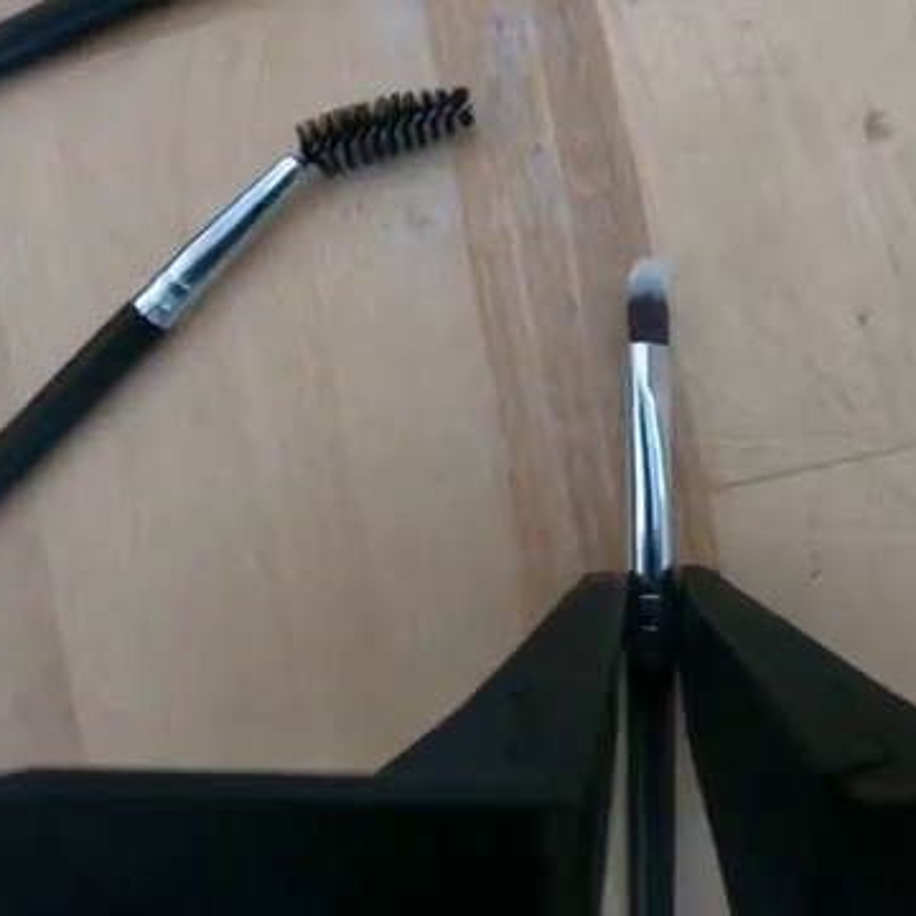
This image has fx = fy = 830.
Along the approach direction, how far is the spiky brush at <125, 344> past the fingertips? 1.4 cm
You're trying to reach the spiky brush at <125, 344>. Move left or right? left
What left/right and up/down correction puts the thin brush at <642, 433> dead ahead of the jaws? right: 0.0 cm, then up: 2.1 cm
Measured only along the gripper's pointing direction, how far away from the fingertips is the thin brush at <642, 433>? 0.6 cm
